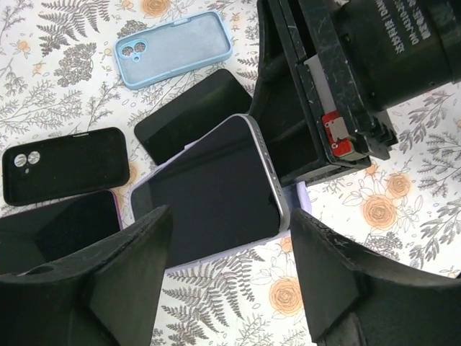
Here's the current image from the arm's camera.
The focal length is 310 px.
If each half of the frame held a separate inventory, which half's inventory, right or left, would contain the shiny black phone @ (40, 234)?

left

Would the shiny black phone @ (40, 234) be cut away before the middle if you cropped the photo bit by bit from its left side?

yes

